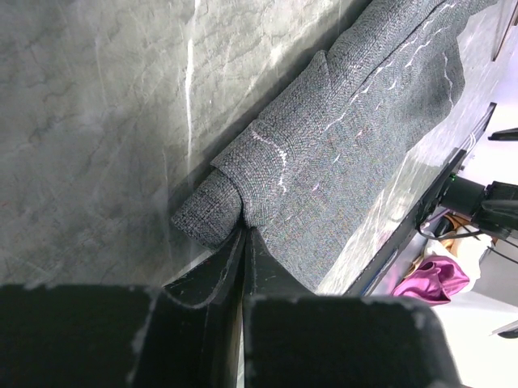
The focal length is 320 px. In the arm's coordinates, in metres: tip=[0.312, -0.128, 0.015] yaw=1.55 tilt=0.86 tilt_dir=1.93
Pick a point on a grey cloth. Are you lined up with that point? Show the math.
Grey cloth: pixel (342, 139)
Spot straight below the gripper: (232, 225)
Gap right in the image ≈ 0.078 m
Gap up in the image ≈ 0.024 m
Image right, in the arm's axes = (cos(yaw), sin(yaw)) = (cos(1.55), sin(1.55)) = (0.021, 1.000)
Image up, in the arm's axes = (-sin(yaw), cos(yaw)) = (-1.000, 0.021)
Move = gap right × image right + gap up × image up = 0.078 × (0.021, 1.000) + 0.024 × (-1.000, 0.021) = (-0.022, 0.079) m
Goal = tip + move = (0.312, -0.128) + (-0.022, 0.079) = (0.290, -0.049) m
Length of the move = √((-0.022)² + 0.079²) = 0.082 m
Lined up (within 0.02 m)? 0.082 ≥ 0.02, so no
